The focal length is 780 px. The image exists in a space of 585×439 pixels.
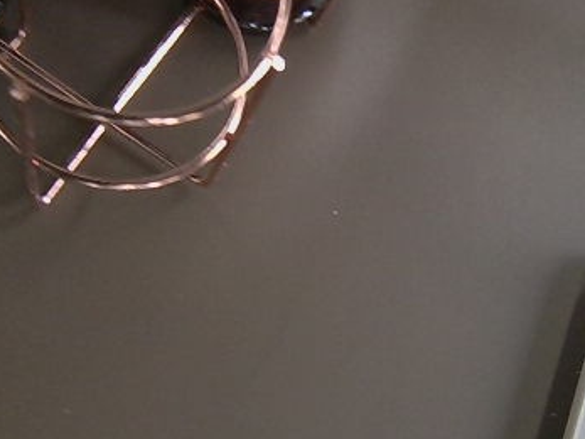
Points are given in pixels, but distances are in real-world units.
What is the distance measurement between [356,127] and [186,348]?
0.121m

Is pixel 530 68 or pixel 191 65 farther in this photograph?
pixel 530 68

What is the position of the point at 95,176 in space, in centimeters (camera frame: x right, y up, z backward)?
(-7.5, 1.6, -31.3)

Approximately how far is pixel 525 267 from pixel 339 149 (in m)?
0.102

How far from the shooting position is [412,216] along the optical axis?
1.133 feet

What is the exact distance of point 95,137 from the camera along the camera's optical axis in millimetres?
313

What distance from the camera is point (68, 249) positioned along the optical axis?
304 millimetres

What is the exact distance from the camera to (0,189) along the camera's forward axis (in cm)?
30.2

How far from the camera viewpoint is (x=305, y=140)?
340 mm

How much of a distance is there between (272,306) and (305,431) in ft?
0.170

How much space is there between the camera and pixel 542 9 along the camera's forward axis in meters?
0.391

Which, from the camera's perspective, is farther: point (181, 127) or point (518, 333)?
point (518, 333)

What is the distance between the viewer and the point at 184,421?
301mm

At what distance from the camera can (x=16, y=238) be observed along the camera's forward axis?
300 mm

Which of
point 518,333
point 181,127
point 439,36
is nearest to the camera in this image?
point 181,127

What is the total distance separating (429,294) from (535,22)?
0.502 feet

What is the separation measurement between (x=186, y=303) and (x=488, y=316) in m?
0.134

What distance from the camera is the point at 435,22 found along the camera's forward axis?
14.63 inches

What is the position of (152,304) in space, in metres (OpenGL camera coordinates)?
(-0.053, -0.033, -0.307)

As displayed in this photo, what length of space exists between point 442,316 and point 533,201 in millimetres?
75

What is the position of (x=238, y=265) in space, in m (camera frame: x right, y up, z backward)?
(-0.022, -0.019, -0.320)

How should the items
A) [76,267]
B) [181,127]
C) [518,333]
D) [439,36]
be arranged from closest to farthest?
[76,267] → [181,127] → [518,333] → [439,36]

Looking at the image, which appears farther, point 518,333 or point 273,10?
point 518,333
